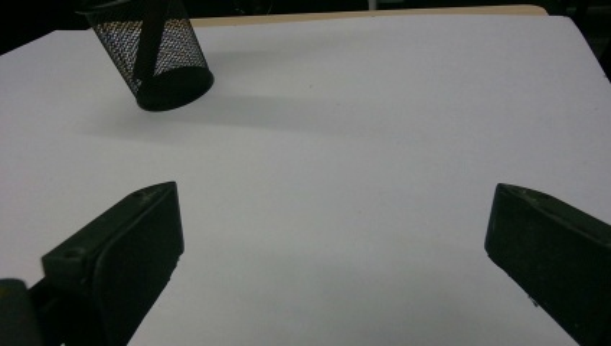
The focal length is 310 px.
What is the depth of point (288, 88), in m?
0.298
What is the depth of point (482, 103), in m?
0.237
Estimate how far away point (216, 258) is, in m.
0.177
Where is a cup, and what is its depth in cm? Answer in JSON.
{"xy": [143, 29], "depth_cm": 25.6}
